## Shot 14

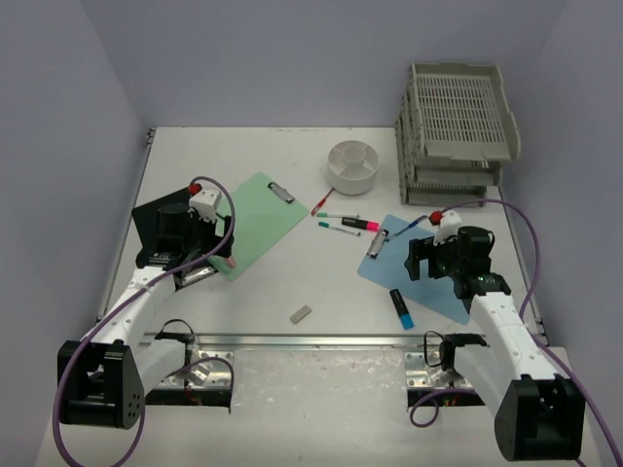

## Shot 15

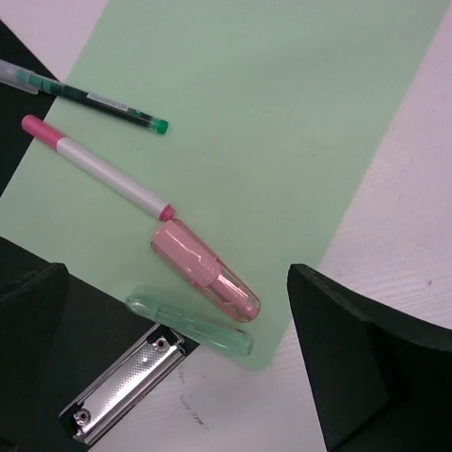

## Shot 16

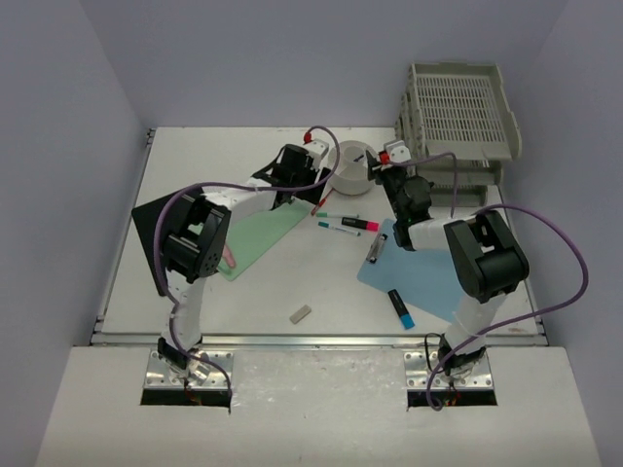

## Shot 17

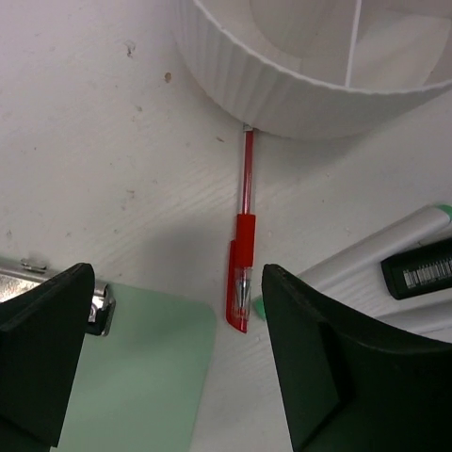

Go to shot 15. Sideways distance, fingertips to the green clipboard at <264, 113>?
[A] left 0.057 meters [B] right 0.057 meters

B

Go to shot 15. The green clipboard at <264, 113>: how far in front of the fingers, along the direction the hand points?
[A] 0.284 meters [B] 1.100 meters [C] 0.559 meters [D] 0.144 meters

D

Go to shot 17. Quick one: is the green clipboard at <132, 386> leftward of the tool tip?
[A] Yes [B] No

A

